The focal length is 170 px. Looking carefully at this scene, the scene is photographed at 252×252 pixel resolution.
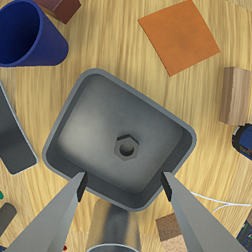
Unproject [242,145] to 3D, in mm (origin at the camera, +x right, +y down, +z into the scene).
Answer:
(178, 28, 225)

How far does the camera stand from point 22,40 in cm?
17.3

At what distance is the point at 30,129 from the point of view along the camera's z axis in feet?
0.820

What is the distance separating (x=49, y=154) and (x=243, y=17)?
38.6 centimetres

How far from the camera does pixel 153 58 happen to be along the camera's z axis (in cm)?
23.0

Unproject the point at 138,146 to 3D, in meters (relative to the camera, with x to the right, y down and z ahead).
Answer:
(0.017, 0.028, 0.238)

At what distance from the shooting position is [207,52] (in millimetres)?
225

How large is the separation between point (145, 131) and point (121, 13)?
6.94 inches

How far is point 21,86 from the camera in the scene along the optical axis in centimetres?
23.4

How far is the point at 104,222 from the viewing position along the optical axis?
21.2cm

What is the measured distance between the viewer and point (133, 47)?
0.742ft

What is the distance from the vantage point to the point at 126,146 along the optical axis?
0.256m

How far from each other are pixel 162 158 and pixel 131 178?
59 mm

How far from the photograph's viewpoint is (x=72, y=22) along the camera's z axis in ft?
0.705

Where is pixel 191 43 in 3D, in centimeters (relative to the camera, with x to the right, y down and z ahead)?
(9.5, -12.1, 22.2)
